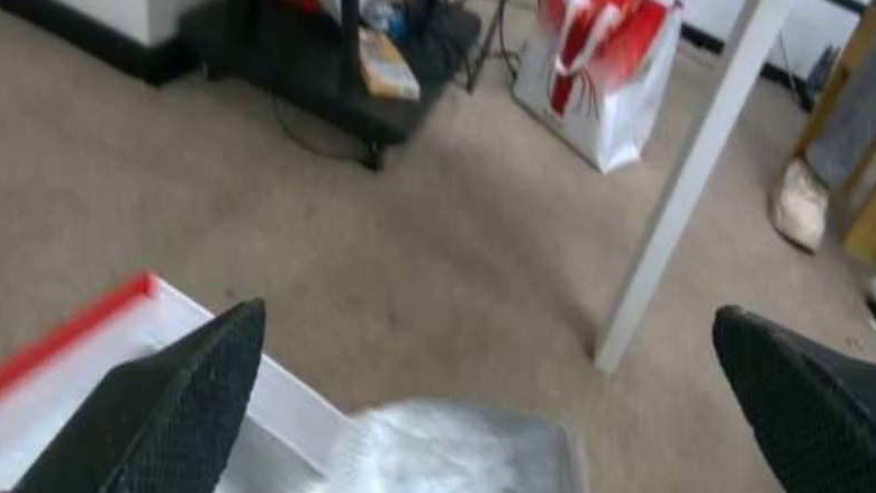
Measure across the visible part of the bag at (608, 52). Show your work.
Actual size ~ 30.9 cm
Opposite edges: (534, 28), (669, 73)
Size in the image = sqrt((669 - 534)**2 + (73 - 28)**2) = 142 px
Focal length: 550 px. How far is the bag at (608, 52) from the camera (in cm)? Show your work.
Distance = focal length * actual size / size in the image = 550 * 30.9 / 142 = 119.7 cm
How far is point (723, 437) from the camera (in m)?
0.764
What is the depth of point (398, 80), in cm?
94.9
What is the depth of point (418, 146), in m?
1.036
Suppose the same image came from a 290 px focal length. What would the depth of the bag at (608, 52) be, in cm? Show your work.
Distance = focal length * actual size / size in the image = 290 * 30.9 / 142 = 63.1 cm
